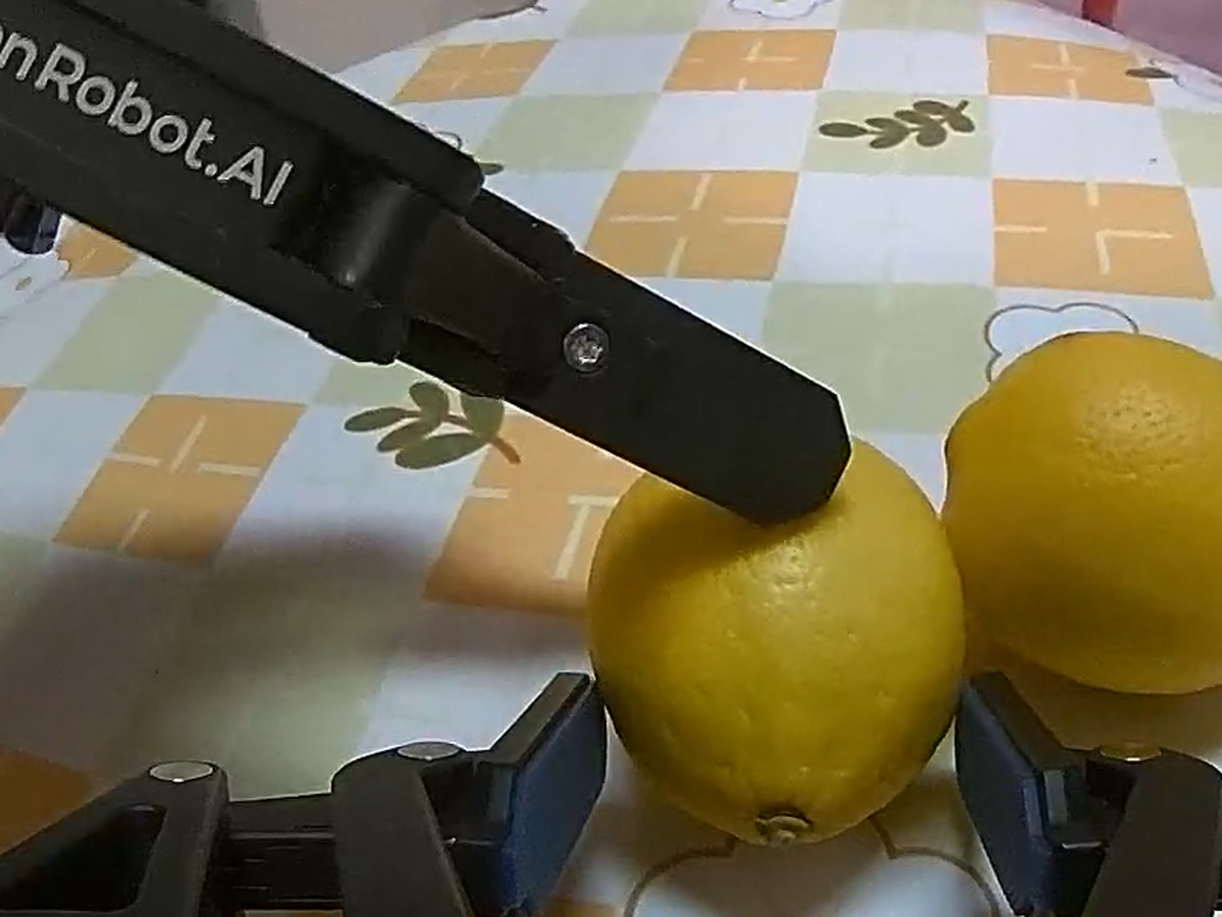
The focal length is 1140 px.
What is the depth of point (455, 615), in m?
0.213
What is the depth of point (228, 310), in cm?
30.6
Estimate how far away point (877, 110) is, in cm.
35.2
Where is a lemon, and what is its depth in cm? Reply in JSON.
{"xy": [777, 672], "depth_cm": 12.5}
